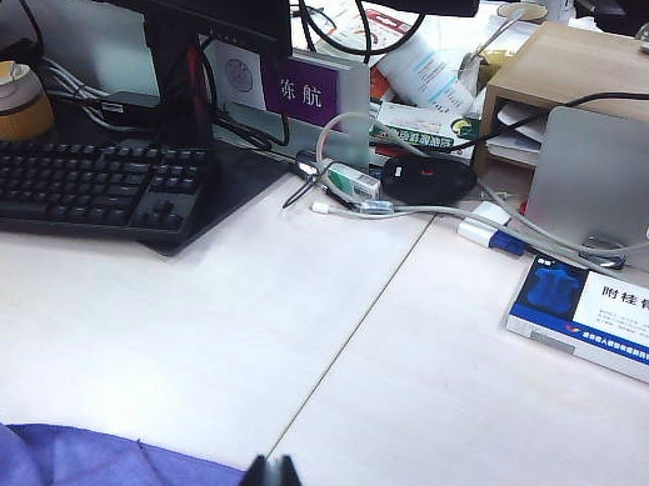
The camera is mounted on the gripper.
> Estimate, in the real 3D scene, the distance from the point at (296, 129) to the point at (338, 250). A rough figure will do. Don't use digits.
eighteen centimetres
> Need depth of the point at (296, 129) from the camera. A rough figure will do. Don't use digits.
seventy-three centimetres
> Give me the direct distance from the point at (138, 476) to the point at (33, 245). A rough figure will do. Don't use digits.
thirty-five centimetres
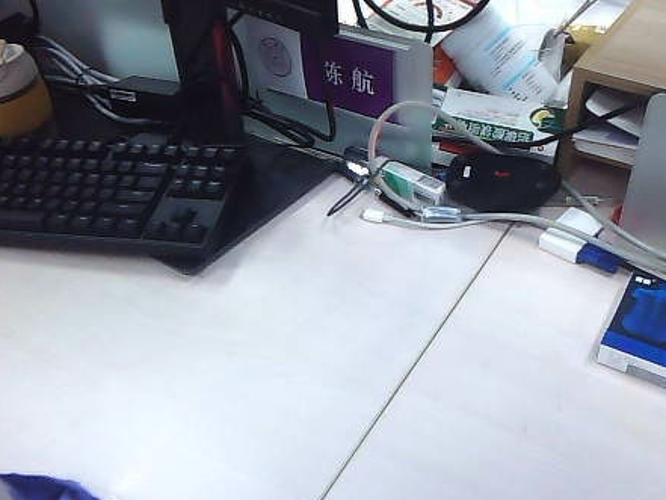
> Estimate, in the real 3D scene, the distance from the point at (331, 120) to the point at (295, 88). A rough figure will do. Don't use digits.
five centimetres
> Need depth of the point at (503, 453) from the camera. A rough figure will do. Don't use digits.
forty-nine centimetres
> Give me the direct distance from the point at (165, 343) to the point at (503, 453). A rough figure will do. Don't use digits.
thirty centimetres
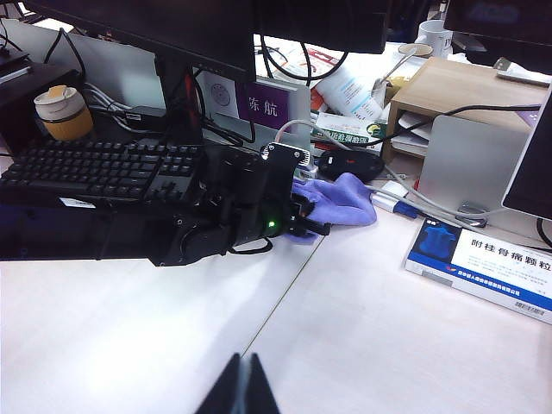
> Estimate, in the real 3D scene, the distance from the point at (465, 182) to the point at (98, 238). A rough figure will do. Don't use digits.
fifty centimetres
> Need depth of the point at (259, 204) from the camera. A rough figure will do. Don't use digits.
forty-seven centimetres
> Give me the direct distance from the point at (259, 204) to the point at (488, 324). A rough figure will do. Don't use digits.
thirty-two centimetres
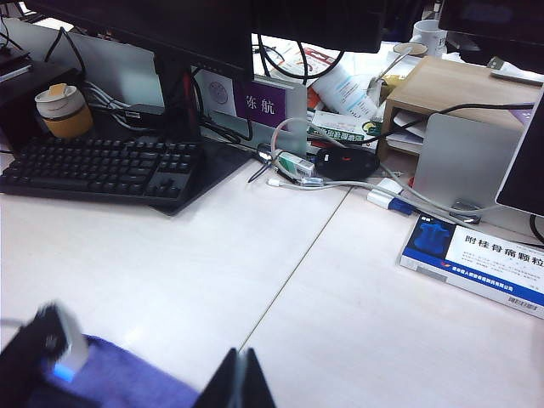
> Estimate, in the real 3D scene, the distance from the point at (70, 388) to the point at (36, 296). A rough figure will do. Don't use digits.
nineteen centimetres
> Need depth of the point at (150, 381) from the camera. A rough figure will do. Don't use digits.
forty-three centimetres
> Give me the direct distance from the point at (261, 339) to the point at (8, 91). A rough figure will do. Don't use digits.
sixty-nine centimetres
